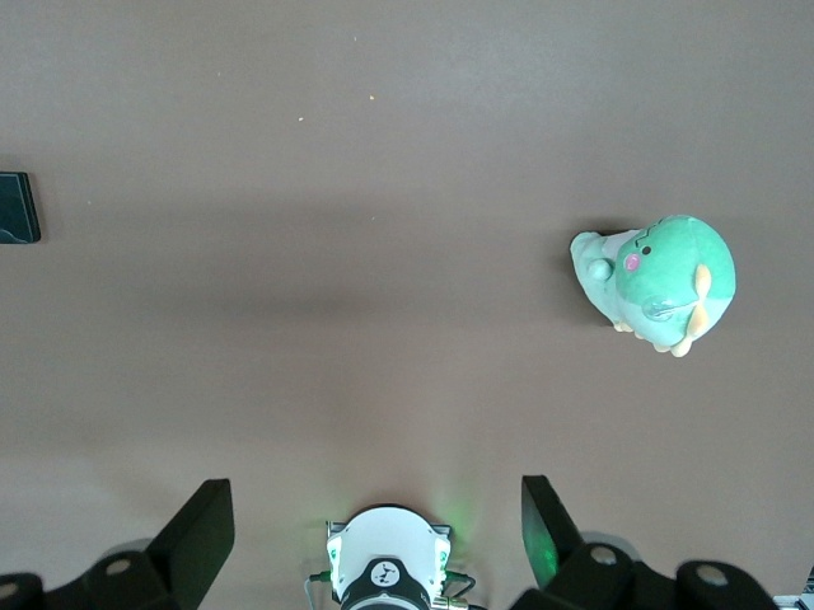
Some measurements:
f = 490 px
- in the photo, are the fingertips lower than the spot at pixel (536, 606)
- nope
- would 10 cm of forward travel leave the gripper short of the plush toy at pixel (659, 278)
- yep
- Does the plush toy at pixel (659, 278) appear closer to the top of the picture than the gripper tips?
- yep
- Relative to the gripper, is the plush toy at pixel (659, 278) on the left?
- nope
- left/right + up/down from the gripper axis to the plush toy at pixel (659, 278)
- right: 23.7 cm and up: 5.3 cm
